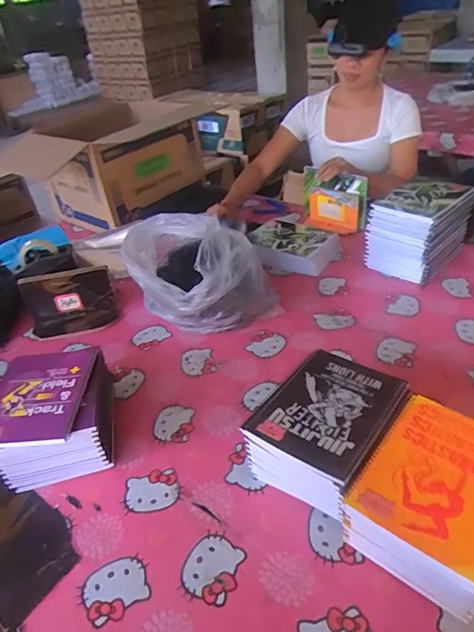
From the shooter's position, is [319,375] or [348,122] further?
[348,122]

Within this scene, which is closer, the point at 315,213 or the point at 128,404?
the point at 128,404

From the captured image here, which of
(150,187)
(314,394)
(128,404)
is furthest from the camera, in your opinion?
(150,187)

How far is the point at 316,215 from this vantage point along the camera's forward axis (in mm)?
1374

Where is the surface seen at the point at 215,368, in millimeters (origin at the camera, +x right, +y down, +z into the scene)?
(-42, 103, 917)

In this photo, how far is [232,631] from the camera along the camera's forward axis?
537mm

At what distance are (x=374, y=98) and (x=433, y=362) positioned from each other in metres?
1.079

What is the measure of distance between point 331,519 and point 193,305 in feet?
1.439

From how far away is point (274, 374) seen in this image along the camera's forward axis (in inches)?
34.62

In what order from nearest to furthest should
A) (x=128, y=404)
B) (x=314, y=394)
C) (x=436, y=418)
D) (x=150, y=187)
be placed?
(x=436, y=418)
(x=314, y=394)
(x=128, y=404)
(x=150, y=187)

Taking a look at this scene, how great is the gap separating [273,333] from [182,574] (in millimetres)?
507

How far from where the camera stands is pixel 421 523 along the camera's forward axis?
19.63 inches

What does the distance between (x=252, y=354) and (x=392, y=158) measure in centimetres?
95.6

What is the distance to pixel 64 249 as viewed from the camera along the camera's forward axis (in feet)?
4.144

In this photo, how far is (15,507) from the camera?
2.339 ft

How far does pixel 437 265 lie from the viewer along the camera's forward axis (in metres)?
1.111

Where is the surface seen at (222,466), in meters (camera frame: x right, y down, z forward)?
(-0.023, 0.235, 0.722)

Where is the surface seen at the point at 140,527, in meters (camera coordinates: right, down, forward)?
(-0.138, 0.302, 0.661)

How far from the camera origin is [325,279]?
1133 mm

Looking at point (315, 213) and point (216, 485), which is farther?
point (315, 213)

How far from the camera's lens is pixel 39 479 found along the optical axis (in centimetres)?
72.5

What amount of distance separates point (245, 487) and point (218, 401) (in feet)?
0.611

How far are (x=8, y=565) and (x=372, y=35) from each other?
58.77 inches
